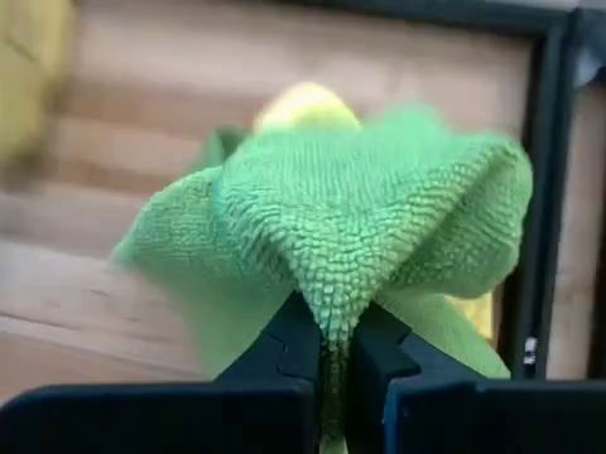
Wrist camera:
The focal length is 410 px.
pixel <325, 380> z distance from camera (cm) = 7.9
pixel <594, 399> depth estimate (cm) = 3.5
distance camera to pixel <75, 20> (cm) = 27.4
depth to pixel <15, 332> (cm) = 25.2
